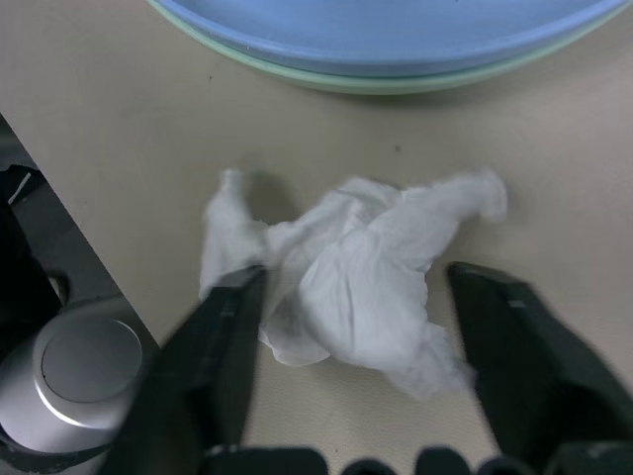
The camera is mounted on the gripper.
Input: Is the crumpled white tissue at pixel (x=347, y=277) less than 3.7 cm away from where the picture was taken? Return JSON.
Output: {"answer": false}
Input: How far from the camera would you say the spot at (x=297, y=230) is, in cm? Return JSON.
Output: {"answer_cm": 10.1}
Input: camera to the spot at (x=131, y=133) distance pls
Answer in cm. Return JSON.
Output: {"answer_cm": 12.8}
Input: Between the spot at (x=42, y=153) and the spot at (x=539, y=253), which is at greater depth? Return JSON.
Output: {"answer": "spot at (x=42, y=153)"}
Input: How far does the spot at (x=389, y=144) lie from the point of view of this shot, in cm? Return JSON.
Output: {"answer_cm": 11.5}
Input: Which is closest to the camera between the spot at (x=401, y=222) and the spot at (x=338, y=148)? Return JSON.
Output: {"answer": "spot at (x=401, y=222)"}
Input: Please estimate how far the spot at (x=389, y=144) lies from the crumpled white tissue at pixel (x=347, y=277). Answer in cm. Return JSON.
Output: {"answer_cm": 4.6}
